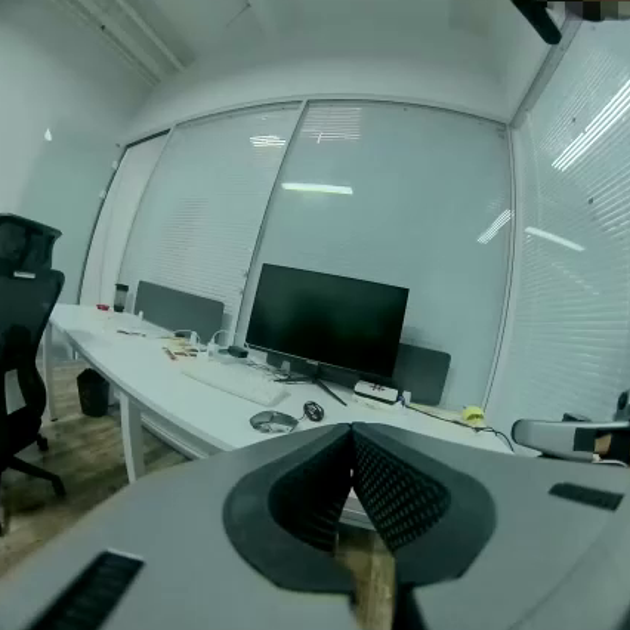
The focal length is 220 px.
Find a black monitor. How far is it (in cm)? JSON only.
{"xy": [326, 320], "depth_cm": 85.7}
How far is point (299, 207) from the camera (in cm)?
107.6
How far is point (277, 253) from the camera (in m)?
1.08
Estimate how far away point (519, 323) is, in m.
0.83
